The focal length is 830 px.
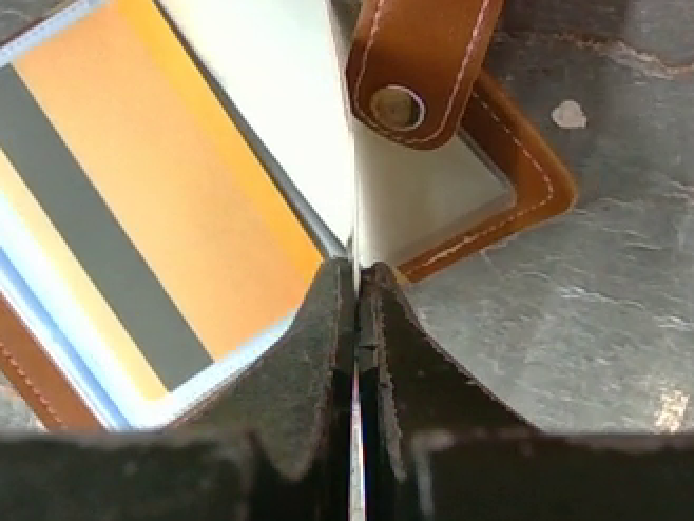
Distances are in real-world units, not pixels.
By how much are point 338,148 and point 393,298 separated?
5.6 cm

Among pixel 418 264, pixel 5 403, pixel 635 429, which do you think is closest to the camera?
pixel 418 264

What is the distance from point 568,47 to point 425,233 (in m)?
0.05

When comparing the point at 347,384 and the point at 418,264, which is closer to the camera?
the point at 347,384

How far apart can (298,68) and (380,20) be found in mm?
32

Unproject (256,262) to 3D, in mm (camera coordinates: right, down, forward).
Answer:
(-21, 0, 198)

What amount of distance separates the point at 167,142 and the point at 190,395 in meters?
0.06

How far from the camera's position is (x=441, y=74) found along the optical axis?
140 mm

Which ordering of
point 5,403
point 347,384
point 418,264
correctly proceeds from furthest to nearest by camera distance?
point 5,403 > point 418,264 > point 347,384

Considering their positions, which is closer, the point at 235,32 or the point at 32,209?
the point at 235,32

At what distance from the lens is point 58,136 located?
195mm

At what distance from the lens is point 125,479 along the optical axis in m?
0.03

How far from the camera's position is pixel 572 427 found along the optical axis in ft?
0.66

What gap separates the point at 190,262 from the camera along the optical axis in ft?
0.65

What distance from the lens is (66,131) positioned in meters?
0.20

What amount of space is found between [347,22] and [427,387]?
0.08 meters

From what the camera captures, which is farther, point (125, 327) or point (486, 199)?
point (125, 327)

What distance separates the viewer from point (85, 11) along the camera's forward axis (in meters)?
0.19

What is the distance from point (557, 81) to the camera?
0.18m

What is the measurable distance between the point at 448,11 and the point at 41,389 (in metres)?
0.14

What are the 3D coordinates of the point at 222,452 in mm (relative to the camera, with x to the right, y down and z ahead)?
(-5, 8, 35)

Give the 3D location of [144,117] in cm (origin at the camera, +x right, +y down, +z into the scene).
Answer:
(-4.8, -3.4, 19.4)

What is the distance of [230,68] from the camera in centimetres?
18.3
